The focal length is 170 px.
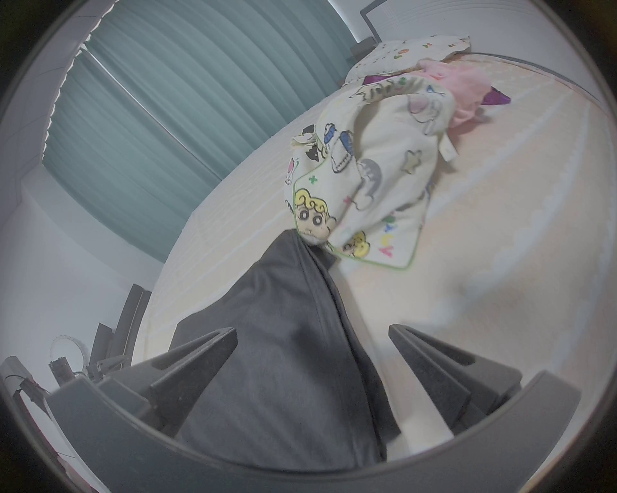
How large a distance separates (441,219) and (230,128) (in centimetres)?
157.9

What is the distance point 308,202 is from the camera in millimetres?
140

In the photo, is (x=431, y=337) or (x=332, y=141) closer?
(x=431, y=337)

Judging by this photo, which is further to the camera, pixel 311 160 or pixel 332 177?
pixel 311 160

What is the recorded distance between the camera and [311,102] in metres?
1.11

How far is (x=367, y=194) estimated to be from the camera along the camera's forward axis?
0.12 metres

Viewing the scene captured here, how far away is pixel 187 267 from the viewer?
1.513ft

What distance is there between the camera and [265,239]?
26.0 cm

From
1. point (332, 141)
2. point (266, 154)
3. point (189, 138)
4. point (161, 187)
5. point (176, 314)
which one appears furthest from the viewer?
point (161, 187)

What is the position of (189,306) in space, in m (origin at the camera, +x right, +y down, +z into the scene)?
(-0.260, 0.130, 0.306)

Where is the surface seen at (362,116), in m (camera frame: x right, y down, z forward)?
(0.042, -0.101, 0.105)

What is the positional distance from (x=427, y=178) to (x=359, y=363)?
0.494 feet

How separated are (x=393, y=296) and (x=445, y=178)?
0.13 meters

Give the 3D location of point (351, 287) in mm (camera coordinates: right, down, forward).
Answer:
(37, 35, 138)

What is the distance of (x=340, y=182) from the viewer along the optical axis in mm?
120

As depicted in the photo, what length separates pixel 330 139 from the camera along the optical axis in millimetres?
123

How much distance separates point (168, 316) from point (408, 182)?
1.901 ft

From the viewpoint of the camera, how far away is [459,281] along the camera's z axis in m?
0.09

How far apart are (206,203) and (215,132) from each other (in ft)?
2.33

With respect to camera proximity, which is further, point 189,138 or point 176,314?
point 189,138

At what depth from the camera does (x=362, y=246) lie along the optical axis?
0.14 meters

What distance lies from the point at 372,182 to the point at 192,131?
5.452ft

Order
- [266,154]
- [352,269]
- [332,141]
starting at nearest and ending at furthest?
[332,141] < [352,269] < [266,154]
